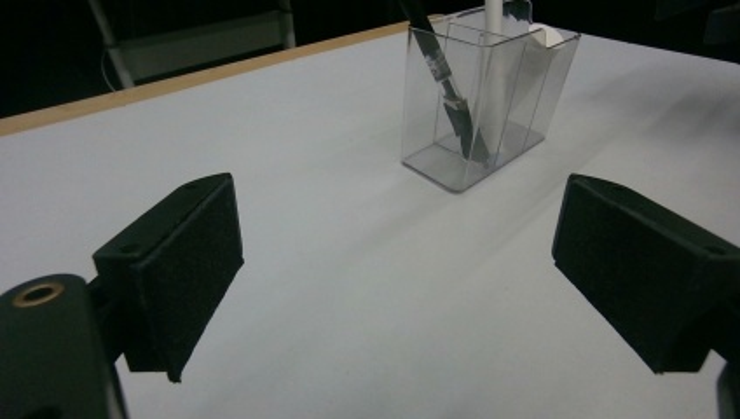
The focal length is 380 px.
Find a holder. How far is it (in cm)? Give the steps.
Pixel: (510, 70)
Endpoints: (452, 191), (494, 34)
Size in pixels = sqrt((494 - 452)**2 + (191 - 34)**2) = 163 px
Physical size ~ 10.5 cm
Depth = focal length * physical size / size in pixels = 380 * 10.5 / 163 = 24.5 cm
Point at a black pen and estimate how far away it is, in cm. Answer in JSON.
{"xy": [456, 103], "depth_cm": 23.2}
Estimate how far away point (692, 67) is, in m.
0.460
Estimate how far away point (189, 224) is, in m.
0.074
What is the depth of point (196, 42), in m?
1.552
